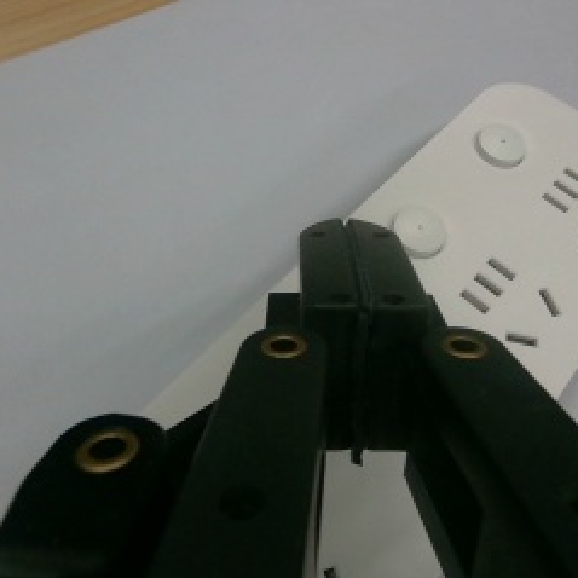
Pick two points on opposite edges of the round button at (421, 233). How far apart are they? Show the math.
Physical size ≈ 1.6 cm
Edge pixels: (407, 205), (432, 255)
Size in the image = √((432 − 407)² + (255 − 205)²) = 56 px
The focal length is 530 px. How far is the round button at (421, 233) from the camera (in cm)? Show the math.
Distance from the camera = focal length × physical size ÷ size in the image = 530 × 1.6 ÷ 56 = 15.1 cm
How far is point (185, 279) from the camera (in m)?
0.166
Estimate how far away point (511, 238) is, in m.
0.141
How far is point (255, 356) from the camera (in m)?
0.074
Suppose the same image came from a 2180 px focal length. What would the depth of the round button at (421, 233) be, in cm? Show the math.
Distance from the camera = focal length × physical size ÷ size in the image = 2180 × 1.6 ÷ 56 = 62.3 cm
